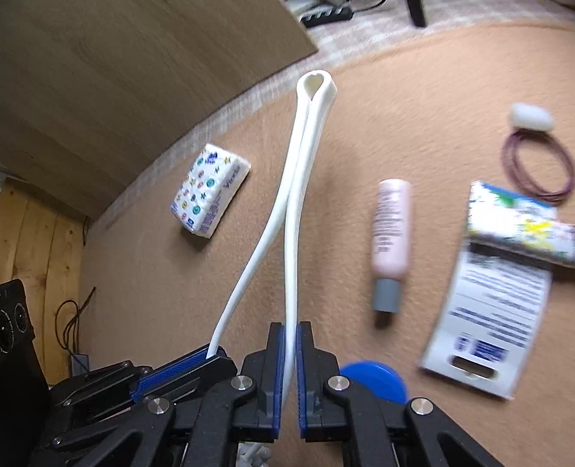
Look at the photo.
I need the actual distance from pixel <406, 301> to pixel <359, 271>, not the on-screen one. 0.034 metres.
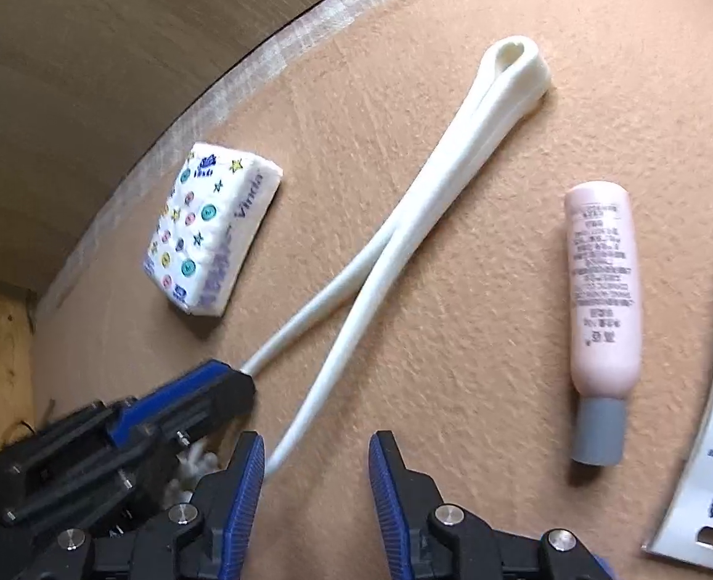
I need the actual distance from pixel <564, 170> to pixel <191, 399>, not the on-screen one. 0.152 metres.
